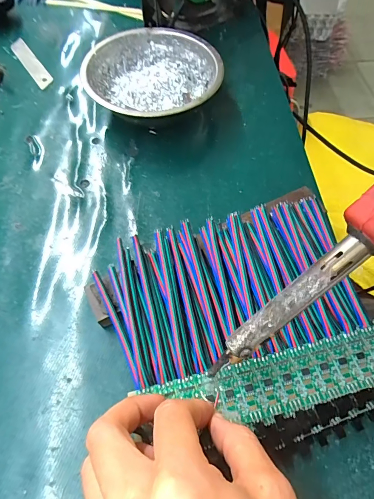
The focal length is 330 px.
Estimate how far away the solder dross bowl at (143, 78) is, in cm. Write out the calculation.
Endpoints: (80, 72), (223, 72)
True size ≈ 14.2 cm
Size in the image = 223 - 80 = 143 px
Depth = focal length × true size / size in the image = 330 × 14.2 / 143 = 32.8 cm
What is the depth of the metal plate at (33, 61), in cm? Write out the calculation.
Endpoints: (14, 42), (48, 86)
True size ≈ 6.4 cm
Size in the image = √((48 - 14)² + (86 - 42)²) = 56 px
Depth = focal length × true size / size in the image = 330 × 6.4 / 56 = 37.7 cm
